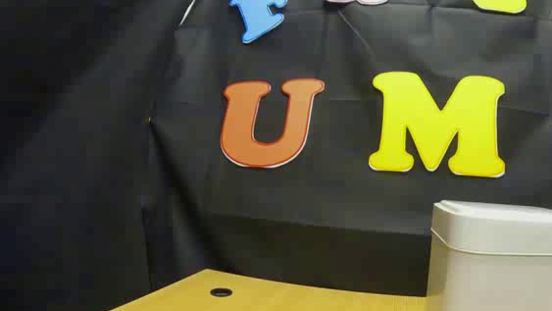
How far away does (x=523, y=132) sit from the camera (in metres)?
0.584

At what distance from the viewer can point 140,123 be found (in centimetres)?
90.1

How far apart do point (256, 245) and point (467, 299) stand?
1.933ft

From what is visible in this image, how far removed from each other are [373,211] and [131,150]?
0.711 metres

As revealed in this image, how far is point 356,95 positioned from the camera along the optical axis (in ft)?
2.593

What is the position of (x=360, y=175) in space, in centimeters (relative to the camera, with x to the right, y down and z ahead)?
(20.2, 5.2, 73.2)

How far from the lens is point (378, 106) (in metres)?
0.758

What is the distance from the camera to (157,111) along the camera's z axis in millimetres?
932

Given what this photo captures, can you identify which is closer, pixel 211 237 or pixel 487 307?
pixel 487 307

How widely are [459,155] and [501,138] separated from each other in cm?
12.2

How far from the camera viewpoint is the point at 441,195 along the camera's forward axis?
643 millimetres

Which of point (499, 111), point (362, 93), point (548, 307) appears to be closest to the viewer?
point (548, 307)

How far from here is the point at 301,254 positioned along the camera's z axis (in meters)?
0.728

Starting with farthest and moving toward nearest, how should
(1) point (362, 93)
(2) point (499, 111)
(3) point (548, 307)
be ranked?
(1) point (362, 93) → (2) point (499, 111) → (3) point (548, 307)

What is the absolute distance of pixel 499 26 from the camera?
659 millimetres

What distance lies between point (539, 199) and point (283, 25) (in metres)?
0.906

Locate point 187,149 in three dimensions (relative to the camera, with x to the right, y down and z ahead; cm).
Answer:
(-25.6, -2.6, 88.5)

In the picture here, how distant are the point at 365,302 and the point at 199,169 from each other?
1.915 ft

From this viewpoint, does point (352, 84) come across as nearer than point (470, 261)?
No

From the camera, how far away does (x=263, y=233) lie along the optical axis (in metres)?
0.773

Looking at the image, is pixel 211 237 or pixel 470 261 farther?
pixel 211 237

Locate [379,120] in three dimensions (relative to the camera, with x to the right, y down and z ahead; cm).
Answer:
(25.4, -10.6, 75.1)

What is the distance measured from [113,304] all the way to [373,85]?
102.9 centimetres
